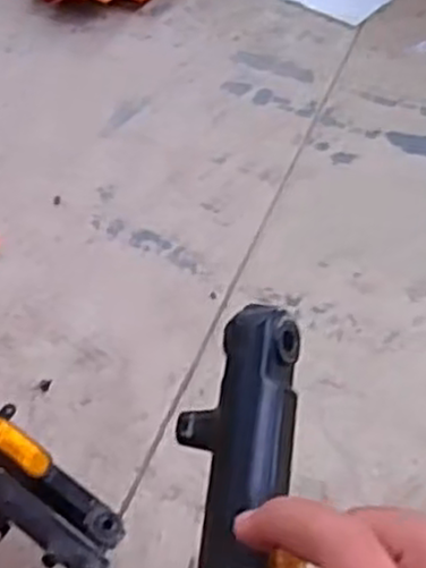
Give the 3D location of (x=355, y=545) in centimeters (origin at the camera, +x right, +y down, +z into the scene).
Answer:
(4.7, 8.7, 28.4)

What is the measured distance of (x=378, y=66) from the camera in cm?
150.5

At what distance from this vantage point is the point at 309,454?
102.7 centimetres

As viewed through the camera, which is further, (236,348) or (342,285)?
(342,285)

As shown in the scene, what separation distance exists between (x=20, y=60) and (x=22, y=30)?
0.106 meters

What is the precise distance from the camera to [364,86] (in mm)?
1470

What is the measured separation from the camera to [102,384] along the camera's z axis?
3.474 feet

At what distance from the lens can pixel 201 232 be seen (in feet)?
4.034

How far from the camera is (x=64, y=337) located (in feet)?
3.659

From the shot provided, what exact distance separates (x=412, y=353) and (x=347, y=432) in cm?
15.3

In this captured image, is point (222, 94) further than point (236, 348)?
Yes

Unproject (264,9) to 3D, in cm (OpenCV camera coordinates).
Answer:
(10.9, -57.4, 163.3)

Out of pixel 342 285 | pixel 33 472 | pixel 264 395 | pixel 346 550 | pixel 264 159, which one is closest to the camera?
pixel 346 550

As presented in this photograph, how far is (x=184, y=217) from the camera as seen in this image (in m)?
1.251

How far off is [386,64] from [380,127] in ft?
0.608

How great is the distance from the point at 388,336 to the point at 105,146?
0.572 metres

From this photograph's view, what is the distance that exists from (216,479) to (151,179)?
996 mm

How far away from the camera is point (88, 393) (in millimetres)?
1048

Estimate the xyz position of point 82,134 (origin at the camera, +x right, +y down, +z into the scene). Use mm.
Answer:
(-231, -263, 1382)

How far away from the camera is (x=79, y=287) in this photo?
1167mm

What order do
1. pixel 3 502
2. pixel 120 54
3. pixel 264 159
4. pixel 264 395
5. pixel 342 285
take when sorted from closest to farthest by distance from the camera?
pixel 264 395 → pixel 3 502 → pixel 342 285 → pixel 264 159 → pixel 120 54

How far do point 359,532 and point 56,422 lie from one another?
780mm

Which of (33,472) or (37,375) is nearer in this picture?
(33,472)
